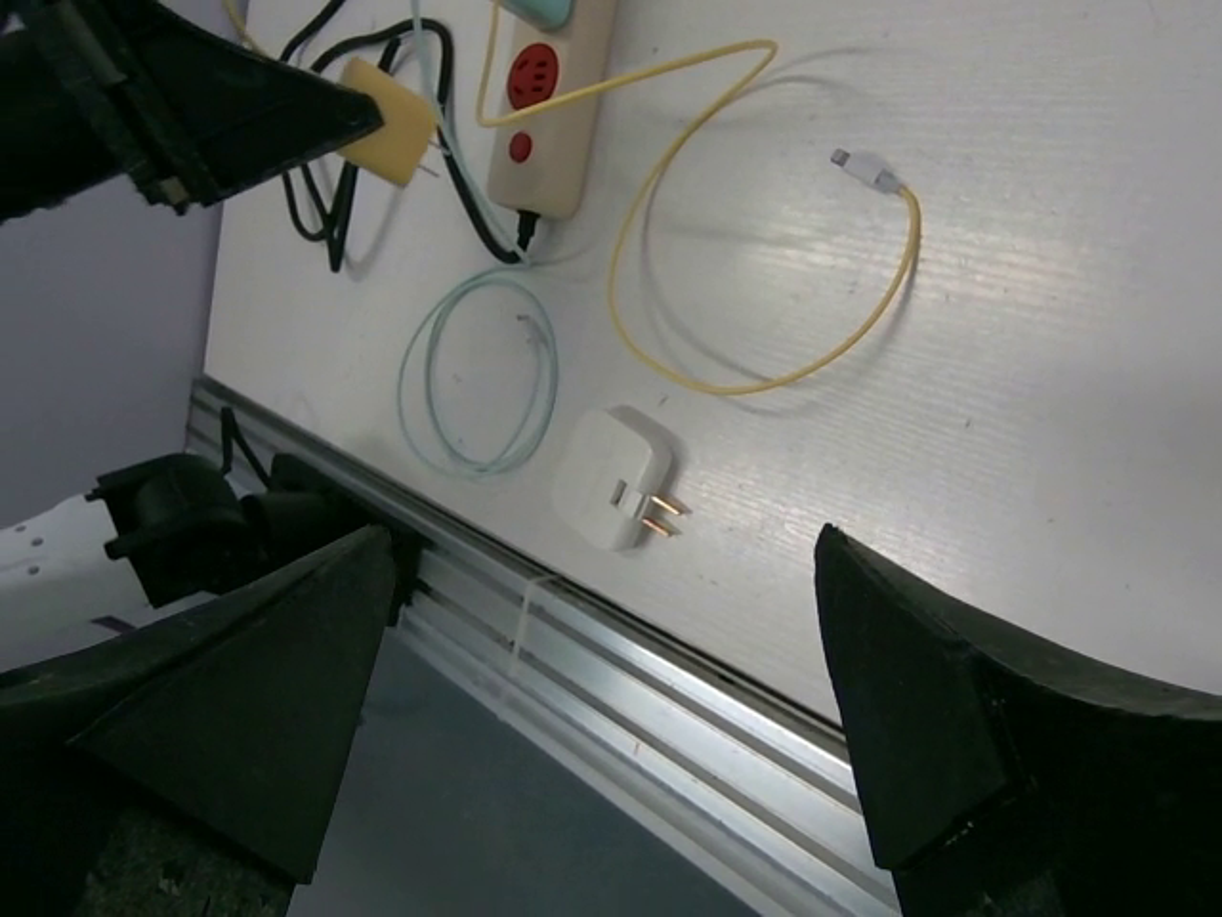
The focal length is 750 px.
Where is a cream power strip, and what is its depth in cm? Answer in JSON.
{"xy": [541, 153], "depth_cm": 39.2}
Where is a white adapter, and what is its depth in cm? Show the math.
Pixel: (613, 472)
Endpoints: (600, 412), (627, 549)
Size in pixels = √((627 - 600)² + (549 - 412)²) = 140 px
Actual size ≈ 7.1 cm
Distance = focal length × actual size / size in pixels = 750 × 7.1 / 140 = 38.0 cm
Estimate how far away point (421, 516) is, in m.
0.50
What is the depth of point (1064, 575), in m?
0.27
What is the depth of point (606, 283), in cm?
40.2
